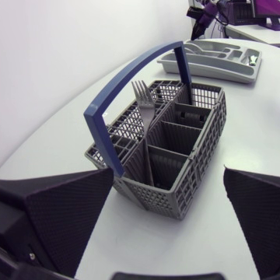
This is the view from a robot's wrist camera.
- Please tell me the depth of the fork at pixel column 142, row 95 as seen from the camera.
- 229 millimeters.
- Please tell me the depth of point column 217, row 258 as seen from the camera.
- 199 millimeters.
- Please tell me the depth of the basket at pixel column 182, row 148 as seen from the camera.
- 285 millimeters.
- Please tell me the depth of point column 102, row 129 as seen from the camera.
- 172 millimeters.
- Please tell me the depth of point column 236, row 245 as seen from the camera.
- 201 millimeters.
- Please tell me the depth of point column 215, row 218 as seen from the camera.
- 245 millimeters.
